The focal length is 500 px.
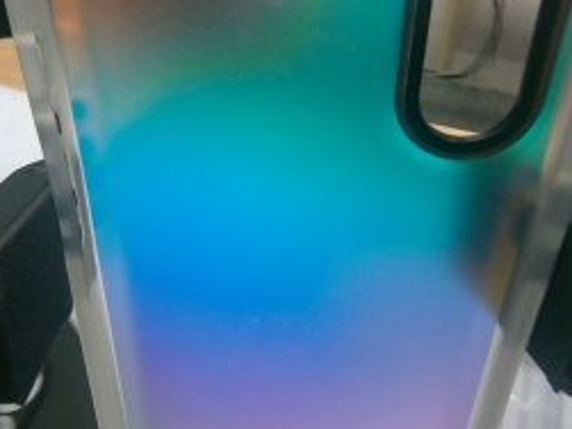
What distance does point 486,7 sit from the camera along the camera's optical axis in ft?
4.683

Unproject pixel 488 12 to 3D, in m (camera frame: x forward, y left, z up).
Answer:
(1.425, -0.566, 0.568)

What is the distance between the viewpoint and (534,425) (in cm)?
24.8

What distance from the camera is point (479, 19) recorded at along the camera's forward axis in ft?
4.675

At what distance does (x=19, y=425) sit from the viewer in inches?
9.78

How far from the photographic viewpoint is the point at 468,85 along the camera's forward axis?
1.354 meters

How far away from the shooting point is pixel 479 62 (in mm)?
1408

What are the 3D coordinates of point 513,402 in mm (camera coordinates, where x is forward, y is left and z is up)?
(255, -109, -91)

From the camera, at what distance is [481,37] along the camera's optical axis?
1.418m

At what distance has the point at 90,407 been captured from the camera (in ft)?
0.836

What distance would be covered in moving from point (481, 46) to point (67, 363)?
4.660 ft

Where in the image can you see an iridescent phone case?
(301, 204)
